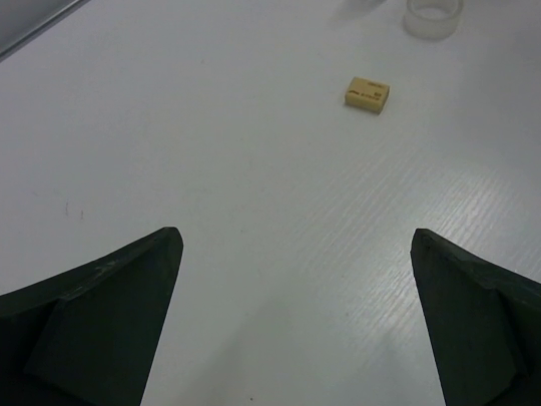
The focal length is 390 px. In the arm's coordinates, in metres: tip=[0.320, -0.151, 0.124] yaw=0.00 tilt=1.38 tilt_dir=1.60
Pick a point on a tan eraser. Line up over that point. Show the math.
Tan eraser: pixel (365, 93)
Where the gripper would land: (326, 307)
Offset right in the image ≈ 0.037 m
Offset up in the image ≈ 0.168 m
Image right, in the arm's axes = (cos(yaw), sin(yaw)) = (cos(0.00), sin(0.00)) = (1.000, 0.000)
Image up, in the arm's axes = (-sin(yaw), cos(yaw)) = (0.000, 1.000)
Move = offset right × image right + offset up × image up = 0.037 × (1.000, 0.000) + 0.168 × (0.000, 1.000) = (0.037, 0.168) m
Target = tip + move = (0.320, -0.151) + (0.037, 0.168) = (0.357, 0.017) m
Distance to move = √(0.037² + 0.168²) = 0.172 m
Lined up already (within 0.02 m)? 0.172 ≥ 0.02, so no
